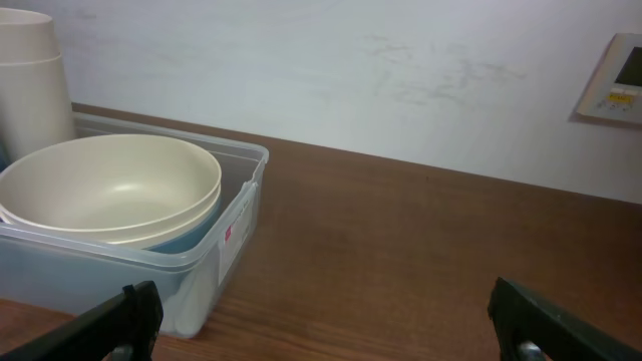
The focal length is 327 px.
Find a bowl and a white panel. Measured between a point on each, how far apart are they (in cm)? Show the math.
Bowl: pixel (111, 185), depth ≈ 35.1 cm
White panel: pixel (613, 77), depth ≈ 49.2 cm
Gap in the image plane ≈ 69.4 cm
Depth gap = 49.2 − 35.1 = 14.1 cm
Distance = √(gap in the image plane² + depth gap²) = √(69.4² + 14.1²) = 70.8 cm
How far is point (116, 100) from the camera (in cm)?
65.8
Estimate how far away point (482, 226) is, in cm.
45.8
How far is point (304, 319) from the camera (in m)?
0.29
